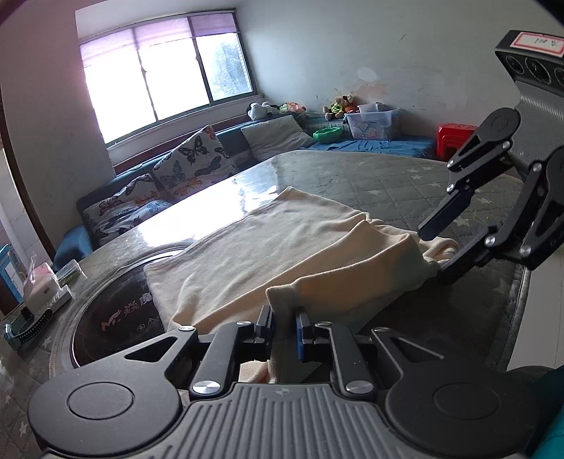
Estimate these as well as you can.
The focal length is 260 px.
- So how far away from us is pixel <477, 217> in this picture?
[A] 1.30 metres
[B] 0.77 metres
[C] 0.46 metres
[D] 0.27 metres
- [D]
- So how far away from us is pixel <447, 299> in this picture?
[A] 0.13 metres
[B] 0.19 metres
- [B]
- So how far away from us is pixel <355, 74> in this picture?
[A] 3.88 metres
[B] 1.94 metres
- [B]
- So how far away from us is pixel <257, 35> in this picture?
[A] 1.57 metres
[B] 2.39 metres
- [B]
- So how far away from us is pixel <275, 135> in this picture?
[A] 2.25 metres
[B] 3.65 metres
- [A]
